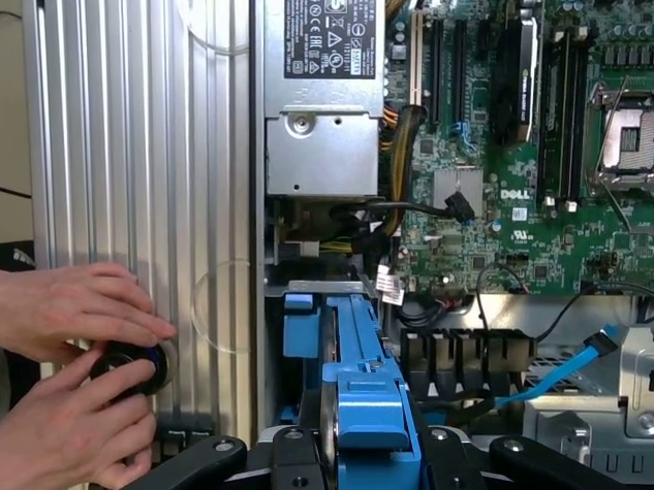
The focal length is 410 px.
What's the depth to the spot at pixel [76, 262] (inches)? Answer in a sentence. The estimated depth of the spot at pixel [76, 262] from the camera is 16.2 inches.
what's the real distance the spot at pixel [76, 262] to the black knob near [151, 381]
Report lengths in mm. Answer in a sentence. The spot at pixel [76, 262] and the black knob near [151, 381] sit about 146 millimetres from each other.
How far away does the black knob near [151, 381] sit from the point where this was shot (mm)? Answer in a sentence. In camera coordinates, the black knob near [151, 381] has a depth of 379 millimetres.
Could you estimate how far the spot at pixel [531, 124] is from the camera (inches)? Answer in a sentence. In camera coordinates, the spot at pixel [531, 124] has a depth of 11.9 inches.
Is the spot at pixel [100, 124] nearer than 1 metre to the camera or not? yes
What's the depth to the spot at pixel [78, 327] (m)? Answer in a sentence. In camera coordinates, the spot at pixel [78, 327] has a depth of 0.338 metres.
